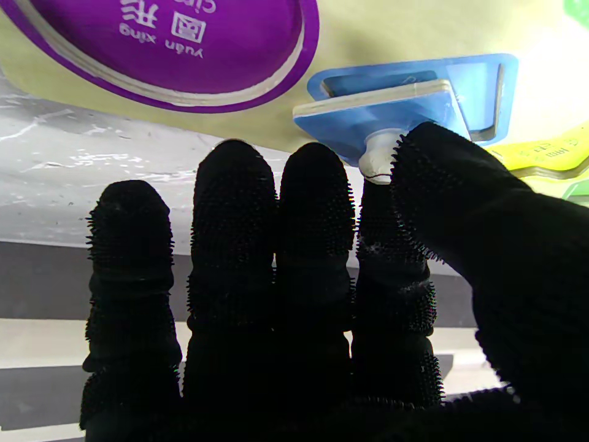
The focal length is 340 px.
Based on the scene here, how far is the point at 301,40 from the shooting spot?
2.38 inches

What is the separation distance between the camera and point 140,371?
10.2cm

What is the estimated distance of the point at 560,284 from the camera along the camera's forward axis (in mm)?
50

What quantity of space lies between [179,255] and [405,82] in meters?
0.30

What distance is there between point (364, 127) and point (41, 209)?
0.591ft

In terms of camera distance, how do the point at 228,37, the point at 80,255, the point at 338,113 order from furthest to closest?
the point at 80,255, the point at 338,113, the point at 228,37

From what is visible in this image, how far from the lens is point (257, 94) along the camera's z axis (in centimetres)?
7.5

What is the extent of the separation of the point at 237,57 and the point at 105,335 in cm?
9.1

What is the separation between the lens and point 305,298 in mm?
96

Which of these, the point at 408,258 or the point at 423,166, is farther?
the point at 408,258

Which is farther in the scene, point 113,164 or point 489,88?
point 113,164

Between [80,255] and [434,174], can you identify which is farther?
[80,255]

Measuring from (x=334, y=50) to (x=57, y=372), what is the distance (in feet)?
1.12

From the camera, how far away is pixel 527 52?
2.49 inches

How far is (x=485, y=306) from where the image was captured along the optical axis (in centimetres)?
6.1

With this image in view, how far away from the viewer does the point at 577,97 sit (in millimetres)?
77

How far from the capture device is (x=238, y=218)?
87 mm

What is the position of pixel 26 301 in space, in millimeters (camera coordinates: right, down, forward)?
(-220, 66, 276)

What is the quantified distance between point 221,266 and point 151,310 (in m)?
0.04

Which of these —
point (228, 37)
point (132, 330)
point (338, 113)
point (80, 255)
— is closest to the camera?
point (228, 37)

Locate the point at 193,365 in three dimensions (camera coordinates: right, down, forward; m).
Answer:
(-0.028, 0.041, 0.095)

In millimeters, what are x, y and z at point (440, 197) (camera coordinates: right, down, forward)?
(31, -5, 70)

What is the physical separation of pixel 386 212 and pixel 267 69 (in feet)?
0.18
